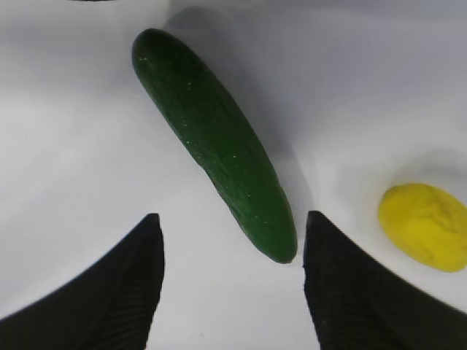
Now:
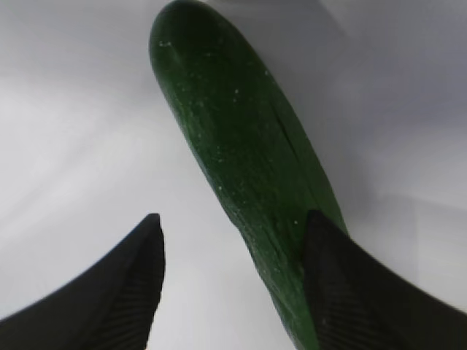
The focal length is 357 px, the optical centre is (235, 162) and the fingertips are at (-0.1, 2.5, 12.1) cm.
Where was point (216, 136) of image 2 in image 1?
[182, 111]
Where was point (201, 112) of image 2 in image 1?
[170, 98]
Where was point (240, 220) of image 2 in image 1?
[202, 160]
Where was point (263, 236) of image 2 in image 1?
[216, 167]
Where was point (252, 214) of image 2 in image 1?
[209, 155]
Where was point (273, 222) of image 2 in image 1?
[221, 157]
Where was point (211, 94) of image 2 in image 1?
[174, 86]
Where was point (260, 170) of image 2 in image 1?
[210, 128]
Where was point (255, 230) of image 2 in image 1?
[211, 164]
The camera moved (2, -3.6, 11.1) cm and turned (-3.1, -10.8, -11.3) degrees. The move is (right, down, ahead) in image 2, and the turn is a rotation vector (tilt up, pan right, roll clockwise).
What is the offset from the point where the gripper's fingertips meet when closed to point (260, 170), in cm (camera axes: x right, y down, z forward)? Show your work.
Match in image 1: (210, 128)
Lens distortion: small
With the camera's turn undone = (210, 128) rotated by (3.1, 10.8, 11.3) degrees = (286, 111)
Shift in y = 111 - 170 = -59 px
Pixels from centre = 111 - 162 = -51 px
Depth = (focal length × move down - pixels from centre × move ahead) / shift = (357 × (-3.6) - (-51) × 11.1) / (-59) = (-1285.2 - (-566.1)) / (-59) = -719.1 / (-59) = 12.2 cm
Right of the camera = (x - centre x) × depth / focal length = (260 - 235) × 12.2 / 357 = 0.9 cm
Down from the camera = (y - centre y) × depth / focal length = (170 - 162) × 12.2 / 357 = 0.3 cm
Offset = (right, down, depth) - fingertips = (0.9, 0.3, 12.2) - (-0.1, 2.5, 12.1) = (1.0, -2.2, 0.1) cm
Between the fingers? no
